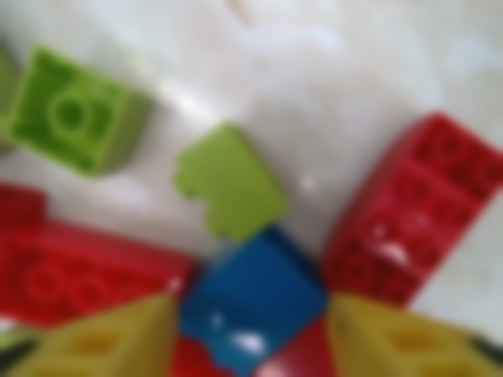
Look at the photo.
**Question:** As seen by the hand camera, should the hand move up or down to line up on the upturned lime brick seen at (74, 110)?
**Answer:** Up

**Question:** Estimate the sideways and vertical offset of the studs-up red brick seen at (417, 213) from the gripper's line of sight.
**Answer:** Right by 2.1 inches; up by 0.9 inches

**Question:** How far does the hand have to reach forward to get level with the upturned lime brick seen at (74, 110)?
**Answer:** About 1.4 inches

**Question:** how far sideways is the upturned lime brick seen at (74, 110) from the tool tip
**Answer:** Left by 2.3 inches

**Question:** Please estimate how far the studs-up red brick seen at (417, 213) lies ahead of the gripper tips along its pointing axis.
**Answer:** About 0.7 inches

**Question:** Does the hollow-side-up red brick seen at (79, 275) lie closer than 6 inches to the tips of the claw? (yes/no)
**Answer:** Yes

